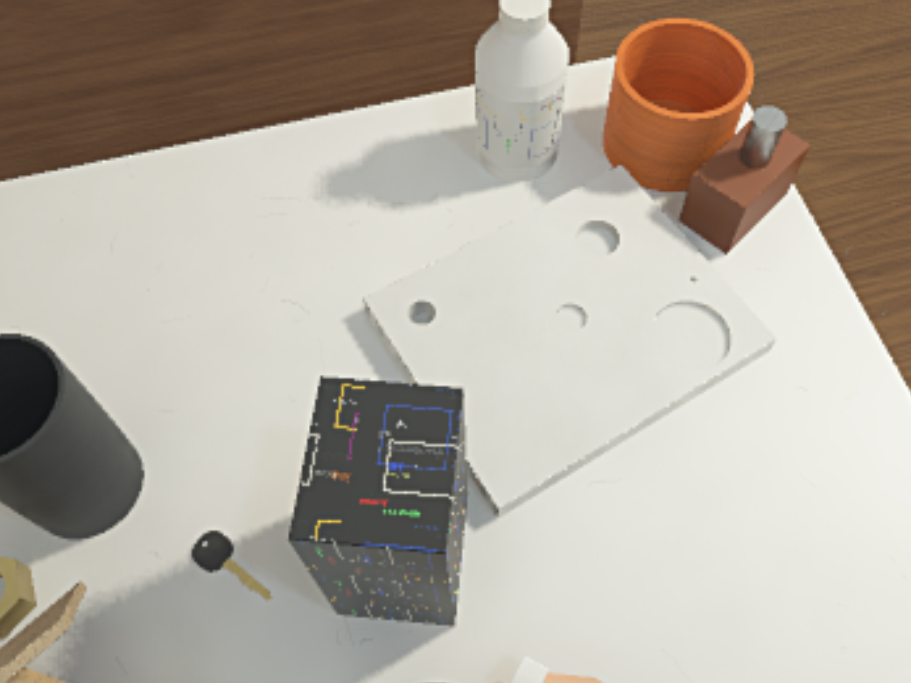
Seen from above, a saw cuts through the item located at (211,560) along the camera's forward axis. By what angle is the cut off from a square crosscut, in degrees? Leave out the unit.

37

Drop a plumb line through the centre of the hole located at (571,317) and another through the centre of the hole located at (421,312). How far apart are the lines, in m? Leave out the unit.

0.094

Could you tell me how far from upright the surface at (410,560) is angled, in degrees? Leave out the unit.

1

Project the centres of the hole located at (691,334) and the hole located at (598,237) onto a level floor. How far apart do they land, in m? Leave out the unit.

0.089

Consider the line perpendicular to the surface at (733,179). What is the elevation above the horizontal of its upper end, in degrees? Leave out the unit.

88

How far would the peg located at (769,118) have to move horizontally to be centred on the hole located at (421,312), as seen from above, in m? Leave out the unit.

0.235

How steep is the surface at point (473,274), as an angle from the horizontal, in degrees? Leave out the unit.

0

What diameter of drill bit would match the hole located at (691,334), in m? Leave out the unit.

0.049

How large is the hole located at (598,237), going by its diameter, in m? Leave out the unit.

0.029

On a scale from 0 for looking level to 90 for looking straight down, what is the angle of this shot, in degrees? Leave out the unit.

62

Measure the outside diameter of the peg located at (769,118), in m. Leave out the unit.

0.020

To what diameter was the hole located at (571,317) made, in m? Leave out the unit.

0.020

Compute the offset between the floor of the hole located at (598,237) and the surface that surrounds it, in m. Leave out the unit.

0.009

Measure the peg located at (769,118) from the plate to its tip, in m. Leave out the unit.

0.037

